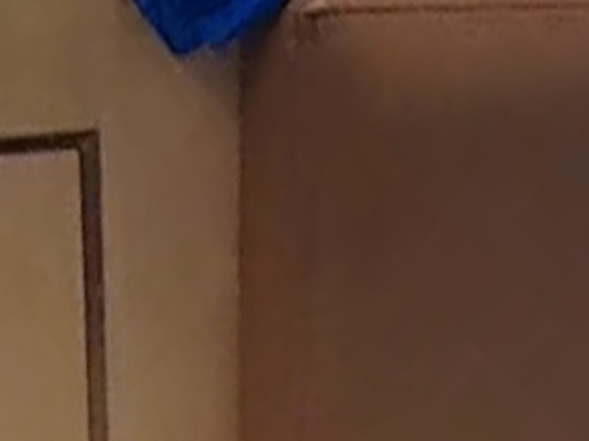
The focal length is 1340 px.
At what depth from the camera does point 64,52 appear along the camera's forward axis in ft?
1.658

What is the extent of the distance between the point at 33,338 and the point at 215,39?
14.4cm

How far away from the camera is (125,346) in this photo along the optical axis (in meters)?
0.559

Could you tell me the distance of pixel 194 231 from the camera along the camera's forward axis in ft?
1.799

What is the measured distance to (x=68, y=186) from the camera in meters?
0.527

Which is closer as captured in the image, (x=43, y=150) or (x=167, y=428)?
(x=43, y=150)

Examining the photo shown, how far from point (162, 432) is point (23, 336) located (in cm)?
7.5

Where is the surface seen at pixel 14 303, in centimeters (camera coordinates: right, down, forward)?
(-11.1, 3.3, 53.7)

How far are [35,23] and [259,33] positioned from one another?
85 mm

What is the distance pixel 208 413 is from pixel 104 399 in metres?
0.047

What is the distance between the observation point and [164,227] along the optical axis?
544 millimetres

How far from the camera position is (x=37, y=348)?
547 millimetres

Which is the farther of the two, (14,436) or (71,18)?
(14,436)

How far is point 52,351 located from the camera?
21.65 inches

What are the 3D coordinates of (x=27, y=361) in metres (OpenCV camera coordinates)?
(-0.108, 0.057, 0.548)

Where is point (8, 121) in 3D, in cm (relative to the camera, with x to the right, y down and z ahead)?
(-10.7, -3.7, 50.9)

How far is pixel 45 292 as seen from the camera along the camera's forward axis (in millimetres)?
540

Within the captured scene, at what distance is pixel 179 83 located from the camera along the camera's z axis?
0.514 meters

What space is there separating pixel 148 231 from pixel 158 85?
0.207ft

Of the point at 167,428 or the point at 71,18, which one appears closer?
the point at 71,18

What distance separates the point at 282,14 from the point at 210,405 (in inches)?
6.92
